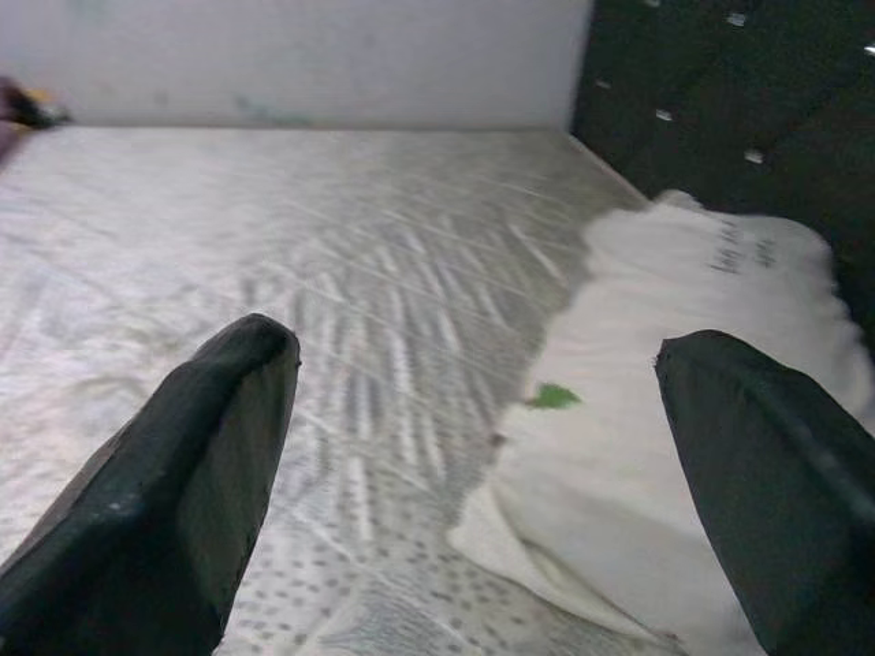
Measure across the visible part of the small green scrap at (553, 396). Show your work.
True span ≈ 4.1 cm
Edges: (532, 396), (577, 396)
Span in the image = 577 − 532 = 45 px
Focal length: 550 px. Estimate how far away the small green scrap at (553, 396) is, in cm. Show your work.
Distance from the camera = focal length × true span / span in the image = 550 × 4.1 / 45 = 50.1 cm
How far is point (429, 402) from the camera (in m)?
0.636
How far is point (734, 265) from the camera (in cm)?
60.4
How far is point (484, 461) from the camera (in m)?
0.573
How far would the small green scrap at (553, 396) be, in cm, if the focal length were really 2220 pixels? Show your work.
Distance from the camera = focal length × true span / span in the image = 2220 × 4.1 / 45 = 202.3 cm
